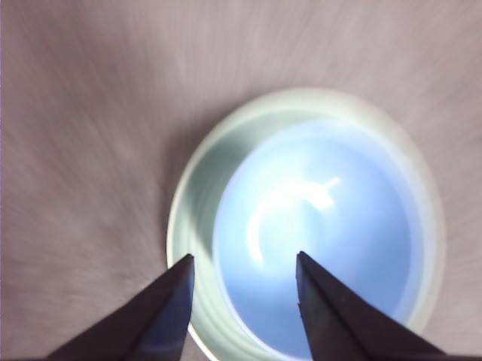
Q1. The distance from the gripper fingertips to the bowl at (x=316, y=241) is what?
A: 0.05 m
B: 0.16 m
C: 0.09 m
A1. B

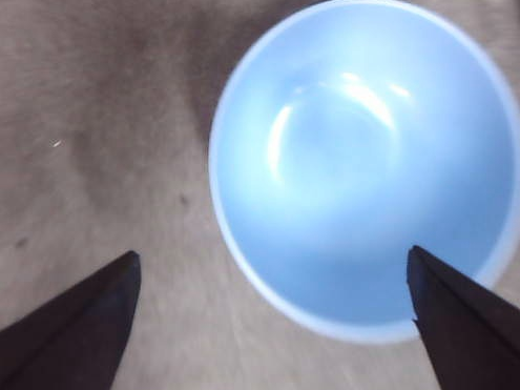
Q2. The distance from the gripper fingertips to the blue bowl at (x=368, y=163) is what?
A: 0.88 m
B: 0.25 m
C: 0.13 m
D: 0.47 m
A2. C

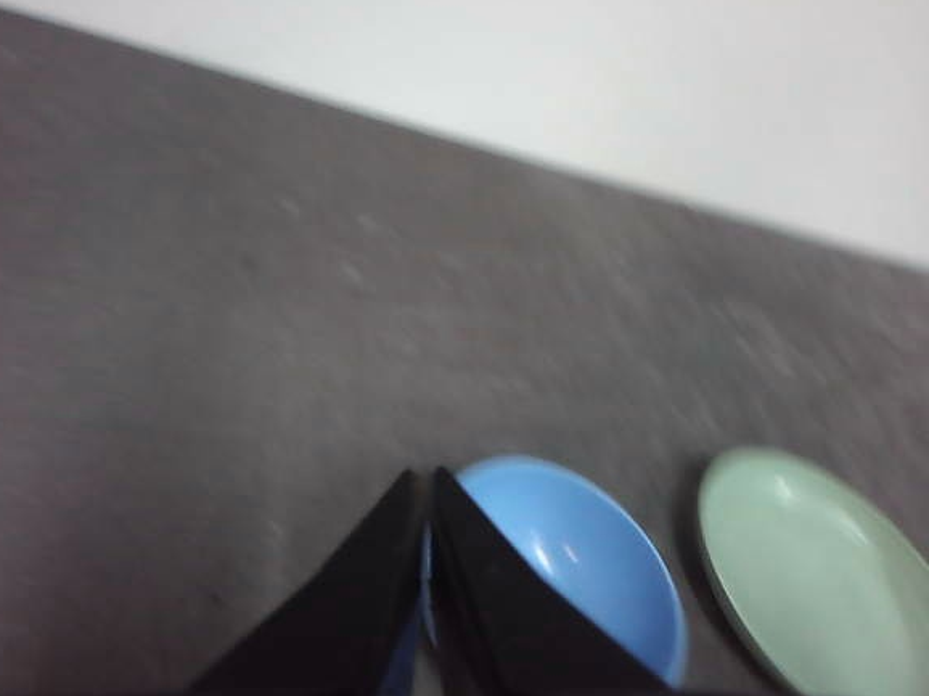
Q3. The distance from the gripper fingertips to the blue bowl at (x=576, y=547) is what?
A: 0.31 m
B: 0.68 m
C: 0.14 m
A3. A

